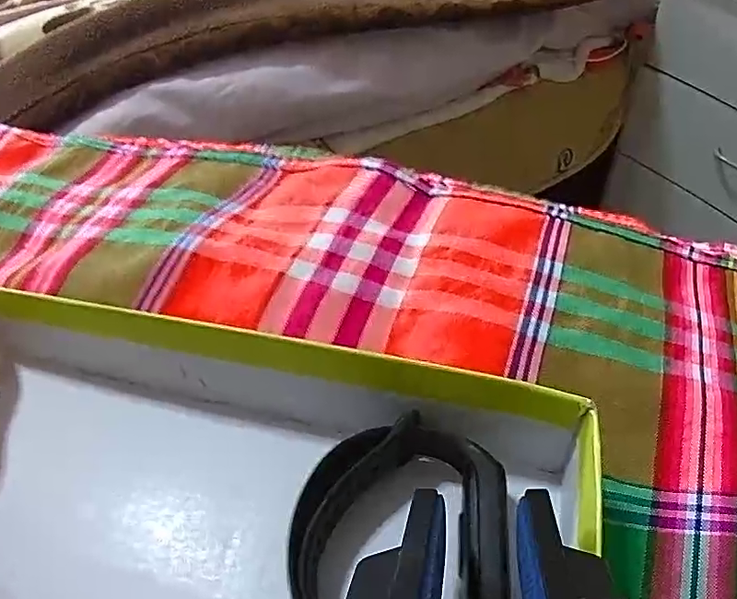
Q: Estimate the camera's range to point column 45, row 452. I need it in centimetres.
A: 16.2 centimetres
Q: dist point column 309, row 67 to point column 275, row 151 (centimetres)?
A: 22.9 centimetres
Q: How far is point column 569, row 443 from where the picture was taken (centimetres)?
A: 13.8 centimetres
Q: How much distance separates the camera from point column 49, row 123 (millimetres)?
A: 412 millimetres
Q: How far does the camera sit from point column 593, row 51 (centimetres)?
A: 66.8 centimetres
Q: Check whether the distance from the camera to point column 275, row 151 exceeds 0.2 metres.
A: Yep
